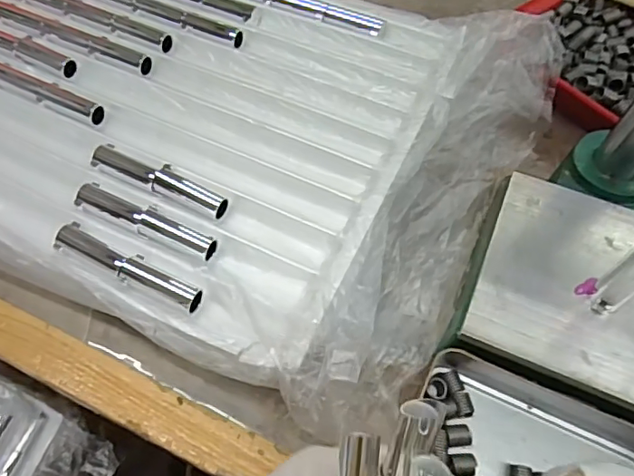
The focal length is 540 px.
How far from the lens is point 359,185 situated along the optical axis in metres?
0.36

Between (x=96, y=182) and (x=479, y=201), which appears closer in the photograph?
(x=96, y=182)

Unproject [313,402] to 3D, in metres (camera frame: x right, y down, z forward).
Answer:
(-0.003, 0.082, 0.269)

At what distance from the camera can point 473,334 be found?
297 mm

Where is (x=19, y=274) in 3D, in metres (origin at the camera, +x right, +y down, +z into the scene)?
(-0.192, 0.023, 0.331)

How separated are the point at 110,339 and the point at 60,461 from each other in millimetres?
182

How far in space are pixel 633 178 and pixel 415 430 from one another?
27.7 centimetres

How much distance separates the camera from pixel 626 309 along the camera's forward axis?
30.5 centimetres

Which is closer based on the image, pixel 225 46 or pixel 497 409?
pixel 497 409

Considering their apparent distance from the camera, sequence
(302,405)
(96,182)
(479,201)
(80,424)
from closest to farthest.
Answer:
(302,405)
(96,182)
(479,201)
(80,424)

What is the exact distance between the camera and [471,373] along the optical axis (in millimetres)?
327

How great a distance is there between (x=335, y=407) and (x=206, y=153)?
0.647 feet

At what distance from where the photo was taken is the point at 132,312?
0.968 ft

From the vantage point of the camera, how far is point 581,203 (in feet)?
1.38

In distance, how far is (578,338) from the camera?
0.30 meters

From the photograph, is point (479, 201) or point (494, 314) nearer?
point (494, 314)

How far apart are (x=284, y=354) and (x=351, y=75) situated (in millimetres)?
238

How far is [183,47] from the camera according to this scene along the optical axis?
42.7cm

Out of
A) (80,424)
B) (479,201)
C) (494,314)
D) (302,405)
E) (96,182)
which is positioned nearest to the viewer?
(302,405)

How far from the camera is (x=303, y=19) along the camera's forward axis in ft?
1.46

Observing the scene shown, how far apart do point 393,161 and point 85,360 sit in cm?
22.9

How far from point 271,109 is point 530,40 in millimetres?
196

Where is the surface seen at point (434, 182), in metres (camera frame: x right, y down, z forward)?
(0.080, -0.038, 0.386)
